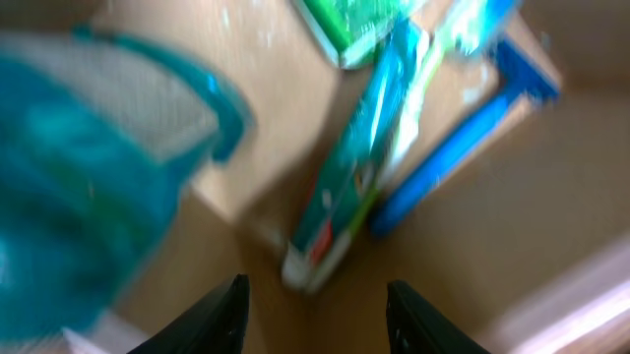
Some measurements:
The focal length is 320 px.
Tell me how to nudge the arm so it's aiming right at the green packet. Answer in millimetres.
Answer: 14mm right, 71mm up.
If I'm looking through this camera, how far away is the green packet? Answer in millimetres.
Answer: 125mm.
